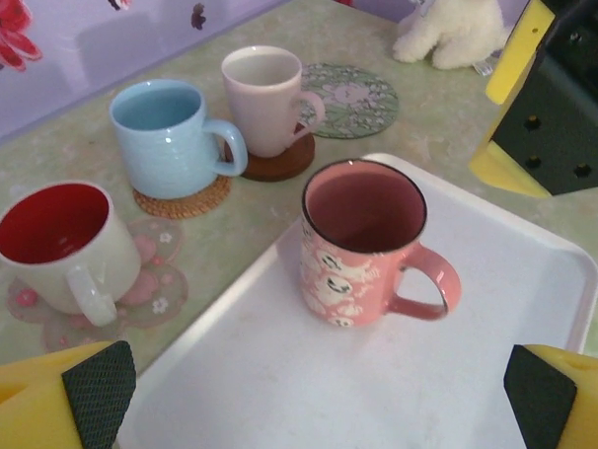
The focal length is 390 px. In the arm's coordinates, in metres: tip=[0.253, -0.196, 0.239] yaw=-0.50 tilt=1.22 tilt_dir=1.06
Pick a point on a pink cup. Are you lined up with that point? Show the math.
Pink cup: at (365, 211)
Going straight down, the gripper lands: below the picture
Offset right in the picture ≈ 0.042 m
Offset up in the picture ≈ 0.173 m
Picture right, in the arm's axes = (cos(yaw), sin(yaw)) = (cos(-0.50), sin(-0.50)) = (0.878, -0.479)
Picture up, in the arm's axes = (-sin(yaw), cos(yaw)) = (0.479, 0.878)
Move = offset right × picture right + offset up × picture up = 0.042 × (0.878, -0.479) + 0.173 × (0.479, 0.878) = (0.120, 0.132) m
Target = tip + move = (0.253, -0.196) + (0.120, 0.132) = (0.373, -0.064) m
Distance to move = √(0.120² + 0.132²) = 0.178 m
Lined up (within 0.02 m)? 0.178 ≥ 0.02, so no
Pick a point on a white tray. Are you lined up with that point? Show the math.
White tray: at (261, 377)
Going straight down, the gripper lands: below the picture
Offset right in the picture ≈ -0.038 m
Offset up in the picture ≈ 0.061 m
Picture right, in the arm's axes = (cos(yaw), sin(yaw)) = (cos(-0.50), sin(-0.50)) = (0.878, -0.479)
Picture up, in the arm's axes = (-sin(yaw), cos(yaw)) = (0.479, 0.878)
Move = offset right × picture right + offset up × picture up = -0.038 × (0.878, -0.479) + 0.061 × (0.479, 0.878) = (-0.004, 0.072) m
Target = tip + move = (0.253, -0.196) + (-0.004, 0.072) = (0.249, -0.124) m
Distance to move = √((-0.004)² + 0.072²) = 0.072 m
Lined up (within 0.02 m)? 0.072 ≥ 0.02, so no
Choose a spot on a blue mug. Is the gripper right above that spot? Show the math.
Blue mug: at (170, 150)
Going straight down, the gripper lands: below the picture
Offset right in the picture ≈ -0.137 m
Offset up in the picture ≈ 0.242 m
Picture right, in the arm's axes = (cos(yaw), sin(yaw)) = (cos(-0.50), sin(-0.50)) = (0.878, -0.479)
Picture up, in the arm's axes = (-sin(yaw), cos(yaw)) = (0.479, 0.878)
Move = offset right × picture right + offset up × picture up = -0.137 × (0.878, -0.479) + 0.242 × (0.479, 0.878) = (-0.004, 0.278) m
Target = tip + move = (0.253, -0.196) + (-0.004, 0.278) = (0.249, 0.082) m
Distance to move = √((-0.004)² + 0.278²) = 0.278 m
Lined up (within 0.02 m)? 0.278 ≥ 0.02, so no
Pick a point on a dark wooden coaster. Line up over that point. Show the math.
Dark wooden coaster: at (295, 160)
Going straight down, the gripper lands: below the picture
Offset right in the picture ≈ -0.023 m
Offset up in the picture ≈ 0.307 m
Picture right, in the arm's axes = (cos(yaw), sin(yaw)) = (cos(-0.50), sin(-0.50)) = (0.878, -0.479)
Picture up, in the arm's axes = (-sin(yaw), cos(yaw)) = (0.479, 0.878)
Move = offset right × picture right + offset up × picture up = -0.023 × (0.878, -0.479) + 0.307 × (0.479, 0.878) = (0.127, 0.281) m
Target = tip + move = (0.253, -0.196) + (0.127, 0.281) = (0.380, 0.085) m
Distance to move = √(0.127² + 0.281²) = 0.308 m
Lined up before moving (within 0.02 m)? 0.308 ≥ 0.02, so no
